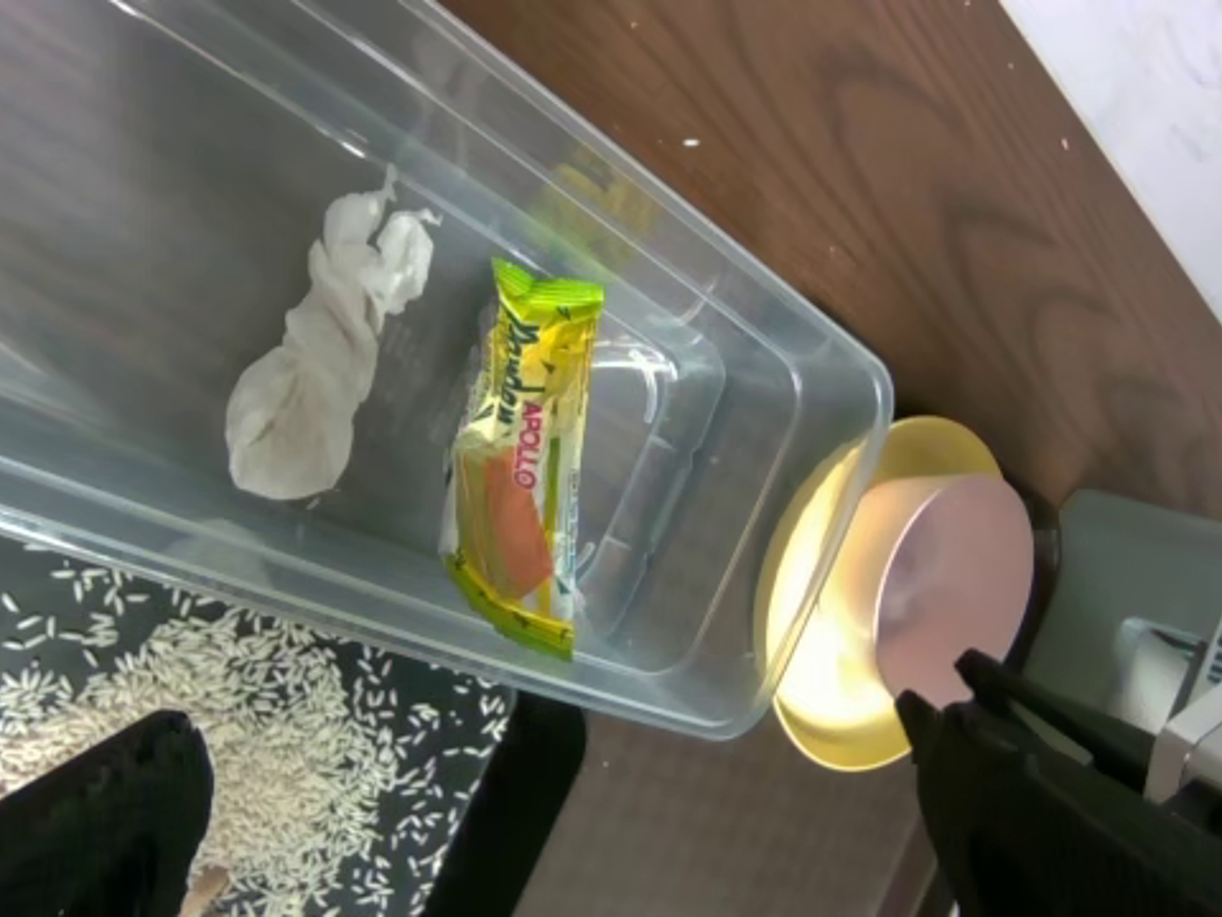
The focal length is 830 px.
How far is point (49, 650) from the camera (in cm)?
24.8
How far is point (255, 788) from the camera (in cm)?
28.8
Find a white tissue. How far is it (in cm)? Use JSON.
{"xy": [304, 385], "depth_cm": 24.7}
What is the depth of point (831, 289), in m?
0.391
